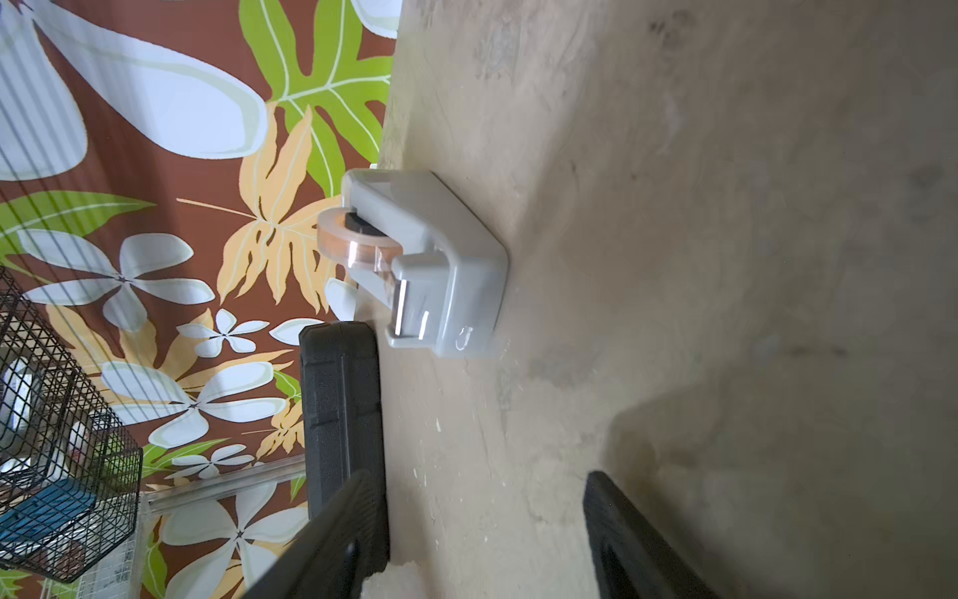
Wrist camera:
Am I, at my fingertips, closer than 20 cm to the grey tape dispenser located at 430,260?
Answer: Yes
